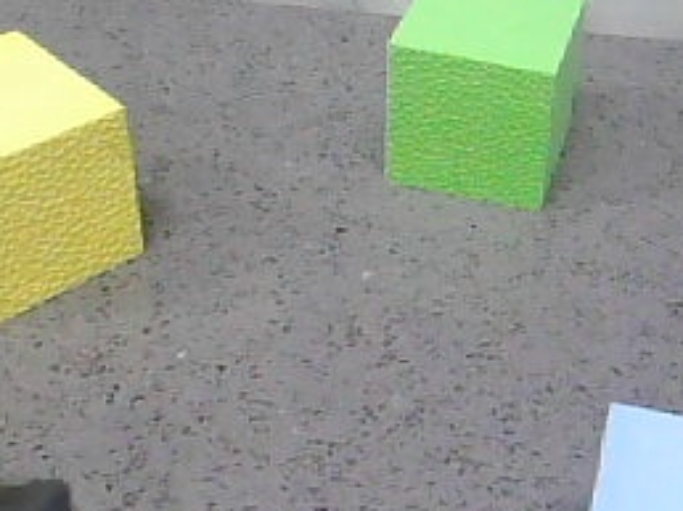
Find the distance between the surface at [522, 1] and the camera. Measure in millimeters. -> The estimated depth of the surface at [522, 1] from the camera is 476 millimeters.
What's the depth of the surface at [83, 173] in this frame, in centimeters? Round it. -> The distance from the camera to the surface at [83, 173] is 42 centimeters.
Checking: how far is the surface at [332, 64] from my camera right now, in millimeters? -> The distance from the camera to the surface at [332, 64] is 557 millimeters.
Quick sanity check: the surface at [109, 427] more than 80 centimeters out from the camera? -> no
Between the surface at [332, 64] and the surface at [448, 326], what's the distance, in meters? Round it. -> Measured in 3D, the distance from the surface at [332, 64] to the surface at [448, 326] is 0.17 meters.
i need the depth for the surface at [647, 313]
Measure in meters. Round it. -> The range from the camera to the surface at [647, 313] is 0.43 meters.
